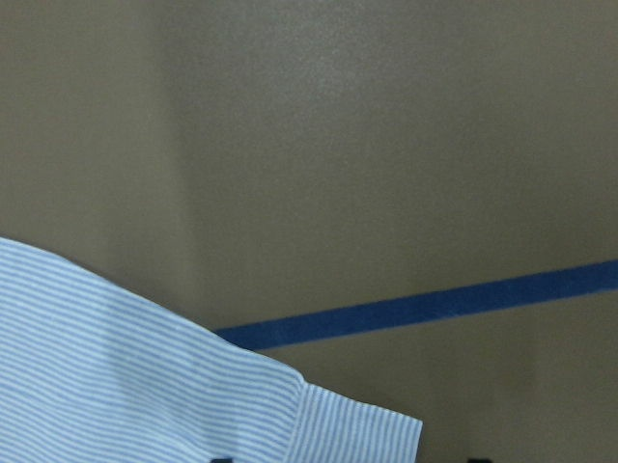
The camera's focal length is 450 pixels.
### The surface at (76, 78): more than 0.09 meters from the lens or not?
yes

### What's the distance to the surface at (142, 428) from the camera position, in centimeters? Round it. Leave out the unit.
16

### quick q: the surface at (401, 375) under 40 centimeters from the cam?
yes

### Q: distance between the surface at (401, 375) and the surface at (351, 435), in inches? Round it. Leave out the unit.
1

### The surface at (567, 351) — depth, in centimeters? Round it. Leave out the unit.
15

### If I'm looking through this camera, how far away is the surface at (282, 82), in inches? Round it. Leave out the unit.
6

